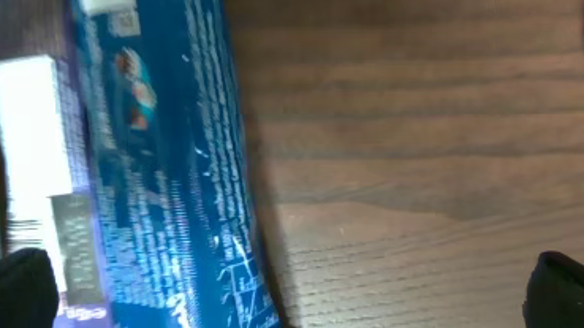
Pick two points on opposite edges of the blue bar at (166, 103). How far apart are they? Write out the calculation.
Physical size ≈ 4.1 cm
Endpoints: (88, 114), (237, 95)
Apparent size = √((237 − 88)² + (114 − 95)²) = 150 px
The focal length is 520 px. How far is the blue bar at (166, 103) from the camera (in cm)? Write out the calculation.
Depth = focal length × physical size ÷ apparent size = 520 × 4.1 ÷ 150 = 14.2 cm
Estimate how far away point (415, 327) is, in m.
0.180
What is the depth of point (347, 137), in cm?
17.8
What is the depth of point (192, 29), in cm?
13.6
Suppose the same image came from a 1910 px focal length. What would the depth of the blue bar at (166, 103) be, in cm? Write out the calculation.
Depth = focal length × physical size ÷ apparent size = 1910 × 4.1 ÷ 150 = 52.2 cm
